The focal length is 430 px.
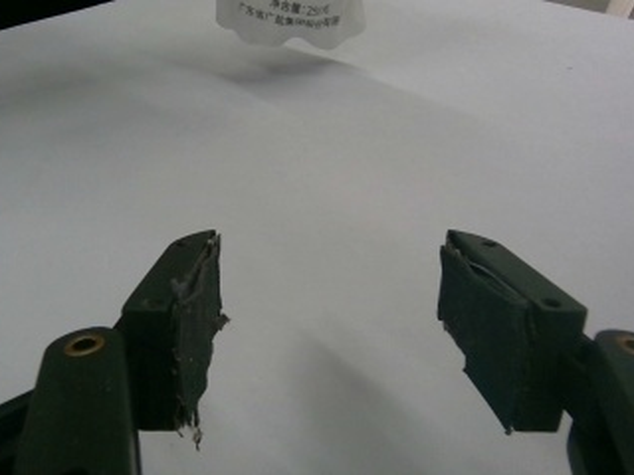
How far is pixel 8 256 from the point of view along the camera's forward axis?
16.4 centimetres

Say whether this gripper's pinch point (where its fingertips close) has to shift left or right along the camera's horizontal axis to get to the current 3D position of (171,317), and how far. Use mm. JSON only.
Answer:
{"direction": "left", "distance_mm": 26}

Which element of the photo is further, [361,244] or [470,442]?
[361,244]

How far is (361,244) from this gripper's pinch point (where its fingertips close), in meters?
0.066

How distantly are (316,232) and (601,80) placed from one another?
23.5 cm

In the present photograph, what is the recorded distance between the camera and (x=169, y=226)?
17.9cm

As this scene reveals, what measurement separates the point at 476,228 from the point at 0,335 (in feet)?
0.605

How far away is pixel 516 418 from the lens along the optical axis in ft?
0.248

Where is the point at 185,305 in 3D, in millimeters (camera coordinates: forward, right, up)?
(71, -22, -11)

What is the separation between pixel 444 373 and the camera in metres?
0.139

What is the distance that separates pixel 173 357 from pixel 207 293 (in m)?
0.019

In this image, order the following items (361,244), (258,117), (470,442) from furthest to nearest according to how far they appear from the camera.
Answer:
(258,117), (361,244), (470,442)

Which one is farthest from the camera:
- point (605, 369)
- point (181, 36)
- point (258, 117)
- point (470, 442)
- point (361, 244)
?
point (181, 36)

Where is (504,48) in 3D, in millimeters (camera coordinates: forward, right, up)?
(318, 135, 137)

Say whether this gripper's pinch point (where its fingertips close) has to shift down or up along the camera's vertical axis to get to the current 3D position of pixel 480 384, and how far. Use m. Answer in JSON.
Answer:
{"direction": "down", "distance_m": 0.023}

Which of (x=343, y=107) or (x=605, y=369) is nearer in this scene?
(x=605, y=369)

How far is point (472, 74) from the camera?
286 mm

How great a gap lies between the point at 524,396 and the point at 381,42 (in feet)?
0.976

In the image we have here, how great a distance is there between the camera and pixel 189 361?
0.073 m

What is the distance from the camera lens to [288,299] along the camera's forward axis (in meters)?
0.156

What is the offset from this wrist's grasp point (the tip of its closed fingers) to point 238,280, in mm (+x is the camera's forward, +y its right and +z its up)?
(49, -32, -10)

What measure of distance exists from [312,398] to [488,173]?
0.142 meters

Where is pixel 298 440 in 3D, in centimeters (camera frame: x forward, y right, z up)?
(12.3, -0.5, -5.8)

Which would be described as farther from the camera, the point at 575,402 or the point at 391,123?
the point at 391,123

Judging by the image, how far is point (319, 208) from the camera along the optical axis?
0.190m

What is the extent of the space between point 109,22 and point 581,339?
0.379 meters

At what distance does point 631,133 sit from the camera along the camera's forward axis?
24.2 centimetres
